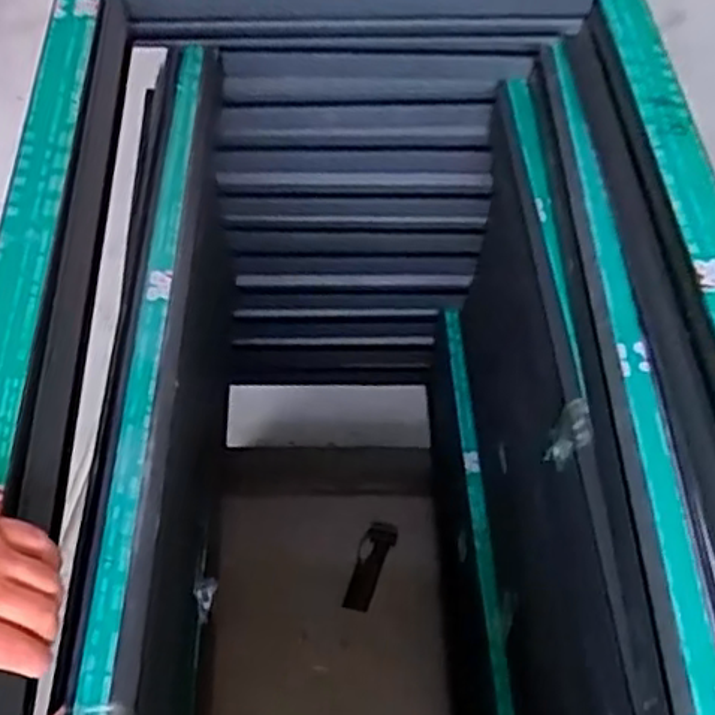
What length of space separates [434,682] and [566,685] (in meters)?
0.494

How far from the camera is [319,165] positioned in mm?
1141

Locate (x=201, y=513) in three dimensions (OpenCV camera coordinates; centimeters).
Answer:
(-25.1, 25.1, 139.3)

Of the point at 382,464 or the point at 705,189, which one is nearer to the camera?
the point at 705,189

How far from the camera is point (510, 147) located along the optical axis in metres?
1.095

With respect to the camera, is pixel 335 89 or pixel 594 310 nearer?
pixel 594 310

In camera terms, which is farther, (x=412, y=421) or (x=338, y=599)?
(x=412, y=421)

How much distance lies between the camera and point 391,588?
1.338 metres

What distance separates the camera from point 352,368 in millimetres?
1470

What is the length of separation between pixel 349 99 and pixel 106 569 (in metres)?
0.665

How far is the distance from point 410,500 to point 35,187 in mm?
840

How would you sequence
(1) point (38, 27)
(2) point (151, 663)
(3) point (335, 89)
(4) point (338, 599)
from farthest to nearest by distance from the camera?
(1) point (38, 27) > (4) point (338, 599) > (3) point (335, 89) > (2) point (151, 663)

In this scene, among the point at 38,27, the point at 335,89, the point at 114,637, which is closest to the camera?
the point at 114,637

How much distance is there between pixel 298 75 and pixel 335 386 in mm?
602

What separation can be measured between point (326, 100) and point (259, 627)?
0.754 meters

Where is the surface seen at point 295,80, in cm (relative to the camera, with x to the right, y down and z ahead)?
(-7.1, -31.1, 102.6)

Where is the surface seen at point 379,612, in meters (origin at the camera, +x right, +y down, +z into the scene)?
(0.033, 0.388, 1.318)

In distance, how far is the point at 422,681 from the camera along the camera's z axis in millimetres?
1254

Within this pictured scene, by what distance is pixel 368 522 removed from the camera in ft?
4.564

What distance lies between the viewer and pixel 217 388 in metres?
1.460

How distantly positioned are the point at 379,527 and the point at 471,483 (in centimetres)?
26.1

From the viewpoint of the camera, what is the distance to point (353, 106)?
1.069 meters

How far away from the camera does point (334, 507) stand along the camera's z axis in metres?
1.407
